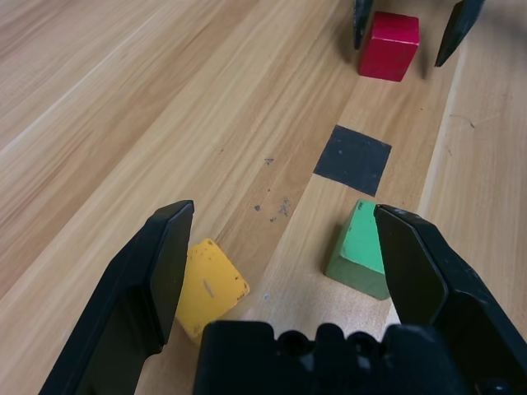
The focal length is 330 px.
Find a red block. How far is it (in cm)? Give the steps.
Location: (392, 41)
Edge pixels: (366, 41), (415, 52)
Span in pixels = sqrt((415 - 366)^2 + (52 - 41)^2) = 50 px
Real span: about 4.3 cm
Depth = focal length * real span / span in pixels = 330 * 4.3 / 50 = 28.4 cm
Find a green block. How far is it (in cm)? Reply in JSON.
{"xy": [356, 267], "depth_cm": 18.4}
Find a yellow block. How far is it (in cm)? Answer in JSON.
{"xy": [215, 285], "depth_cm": 17.0}
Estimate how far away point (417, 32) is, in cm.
27.8
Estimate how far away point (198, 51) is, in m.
0.328
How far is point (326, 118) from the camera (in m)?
0.284
